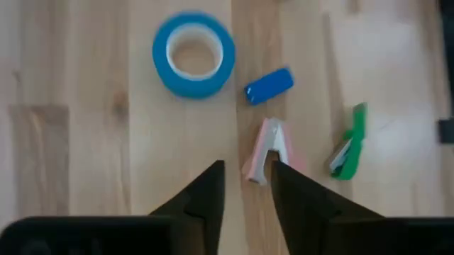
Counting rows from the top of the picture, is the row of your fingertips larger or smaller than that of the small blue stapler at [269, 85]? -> larger
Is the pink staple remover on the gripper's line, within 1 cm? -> no
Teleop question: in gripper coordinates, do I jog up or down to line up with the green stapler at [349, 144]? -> down
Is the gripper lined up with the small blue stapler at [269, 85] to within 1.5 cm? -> no
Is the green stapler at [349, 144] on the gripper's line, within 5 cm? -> no
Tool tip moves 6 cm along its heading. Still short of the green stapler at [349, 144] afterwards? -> yes
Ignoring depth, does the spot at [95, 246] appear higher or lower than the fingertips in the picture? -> lower
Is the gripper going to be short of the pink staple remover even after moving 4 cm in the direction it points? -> yes
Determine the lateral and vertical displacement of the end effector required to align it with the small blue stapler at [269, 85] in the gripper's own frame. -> right 2.2 cm, up 2.6 cm
